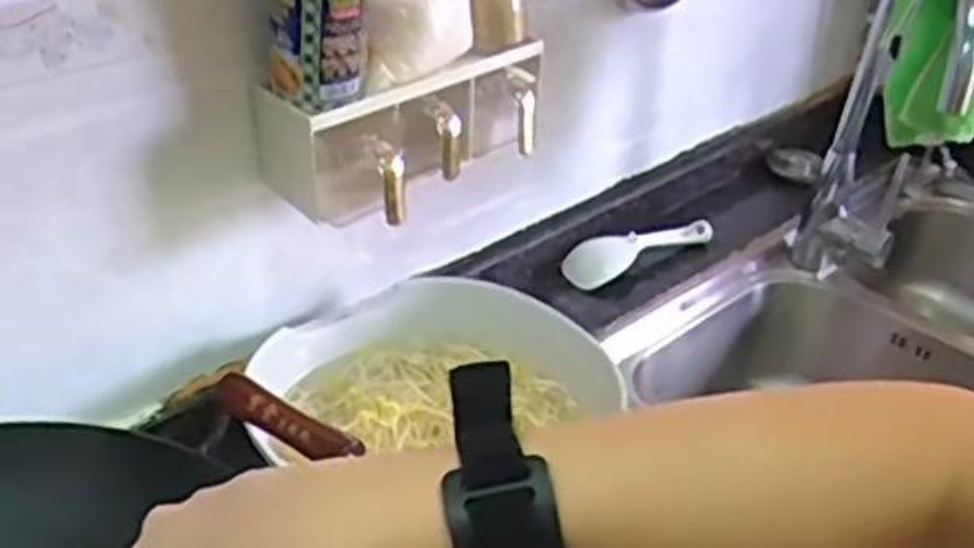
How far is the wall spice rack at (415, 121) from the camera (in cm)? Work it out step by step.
Edge pixels: (259, 166), (534, 119)
Physical size ≈ 23.2 cm
Size in pixels = √((534 - 259)² + (166 - 119)²) = 279 px
Focal length ≈ 1020 px
Distance = focal length · physical size / size in pixels = 1020 · 23.2 / 279 = 84.8 cm
